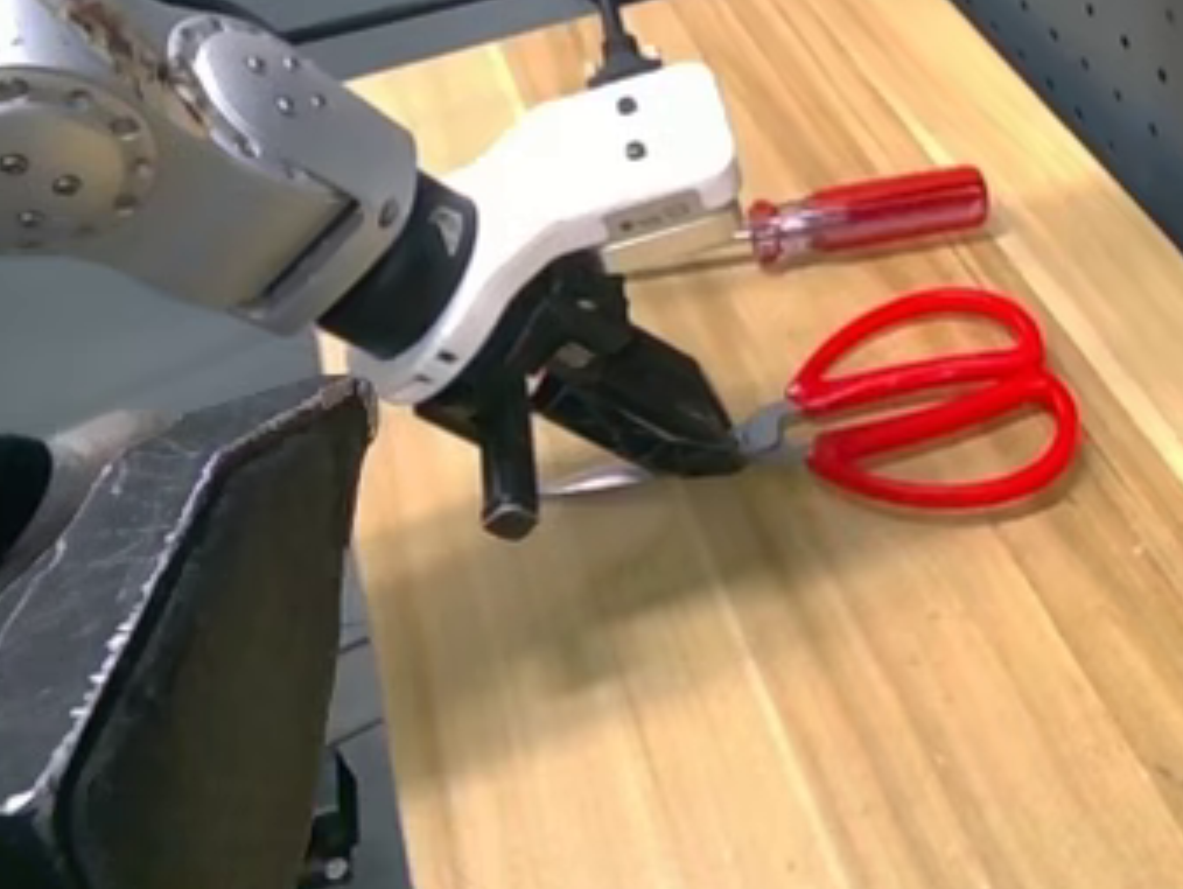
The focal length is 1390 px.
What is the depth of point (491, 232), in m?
0.348
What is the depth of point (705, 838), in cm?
32.6
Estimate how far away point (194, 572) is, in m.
0.071
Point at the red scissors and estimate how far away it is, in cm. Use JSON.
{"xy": [978, 390], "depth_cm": 43.2}
